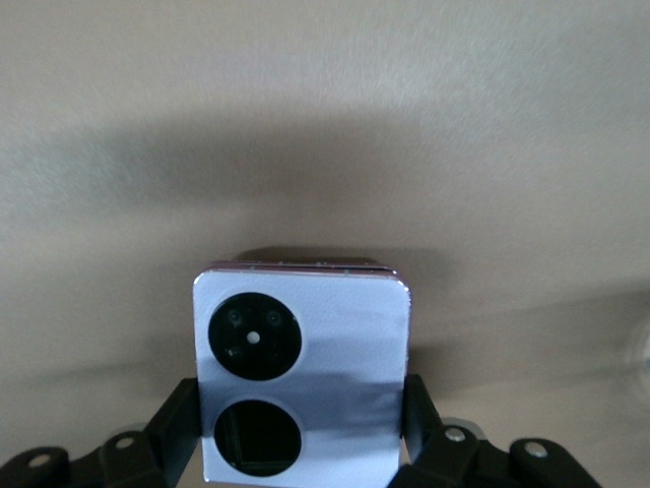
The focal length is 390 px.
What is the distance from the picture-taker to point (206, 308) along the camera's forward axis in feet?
0.423

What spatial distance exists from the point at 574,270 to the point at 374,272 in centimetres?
8.2

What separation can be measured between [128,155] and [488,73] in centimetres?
12.8

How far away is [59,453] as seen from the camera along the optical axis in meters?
0.102

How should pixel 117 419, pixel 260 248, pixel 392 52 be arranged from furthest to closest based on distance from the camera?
pixel 117 419 → pixel 260 248 → pixel 392 52

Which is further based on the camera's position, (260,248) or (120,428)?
(120,428)

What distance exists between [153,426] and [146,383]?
0.055m

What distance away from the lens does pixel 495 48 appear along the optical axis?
0.128 meters

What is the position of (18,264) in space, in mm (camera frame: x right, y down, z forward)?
(-122, 8, 154)

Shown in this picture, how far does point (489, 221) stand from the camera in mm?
144

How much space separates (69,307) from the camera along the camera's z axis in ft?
0.519

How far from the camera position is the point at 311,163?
140 millimetres

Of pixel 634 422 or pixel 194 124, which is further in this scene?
pixel 634 422

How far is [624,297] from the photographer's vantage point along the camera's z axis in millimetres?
150

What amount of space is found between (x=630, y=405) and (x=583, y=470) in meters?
0.098

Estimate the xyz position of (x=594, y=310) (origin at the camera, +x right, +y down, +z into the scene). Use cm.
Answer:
(10.5, 2.5, 15.2)

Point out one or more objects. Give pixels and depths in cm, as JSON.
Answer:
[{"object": "phone", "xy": [299, 372], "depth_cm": 13.2}]

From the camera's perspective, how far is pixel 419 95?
0.435 feet
